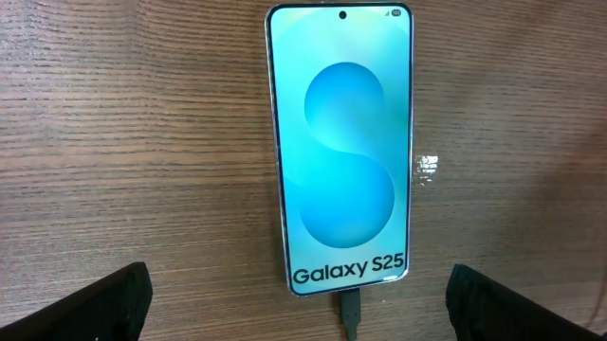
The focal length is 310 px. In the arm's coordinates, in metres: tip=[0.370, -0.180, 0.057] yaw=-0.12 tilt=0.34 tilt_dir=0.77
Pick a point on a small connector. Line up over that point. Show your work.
Small connector: pixel (350, 311)
Where the gripper would land: (273, 210)
Gap right in the picture ~ 0.044 m
Gap up in the picture ~ -0.064 m
Picture right, in the arm's axes = (cos(yaw), sin(yaw)) = (cos(-0.12), sin(-0.12)) = (0.993, -0.120)
Picture up, in the arm's axes = (-sin(yaw), cos(yaw)) = (0.120, 0.993)
Move = gap right * picture right + gap up * picture up = 0.044 * (0.993, -0.120) + (-0.064) * (0.120, 0.993) = (0.036, -0.069) m
Goal = tip + move = (0.370, -0.180) + (0.036, -0.069) = (0.406, -0.249) m
Length of the move = sqrt(0.036**2 + (-0.069)**2) = 0.078 m
Lined up already (within 0.02 m)? 0.078 >= 0.02, so no
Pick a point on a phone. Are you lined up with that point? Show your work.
Phone: pixel (341, 142)
Where the gripper would land: (273, 210)
Gap right in the picture ~ 0.032 m
Gap up in the picture ~ 0.036 m
Picture right, in the arm's axes = (cos(yaw), sin(yaw)) = (cos(-0.12), sin(-0.12)) = (0.993, -0.120)
Picture up, in the arm's axes = (-sin(yaw), cos(yaw)) = (0.120, 0.993)
Move = gap right * picture right + gap up * picture up = 0.032 * (0.993, -0.120) + 0.036 * (0.120, 0.993) = (0.036, 0.032) m
Goal = tip + move = (0.370, -0.180) + (0.036, 0.032) = (0.406, -0.148) m
Length of the move = sqrt(0.036**2 + 0.032**2) = 0.048 m
Lined up (within 0.02 m)? 0.048 >= 0.02, so no
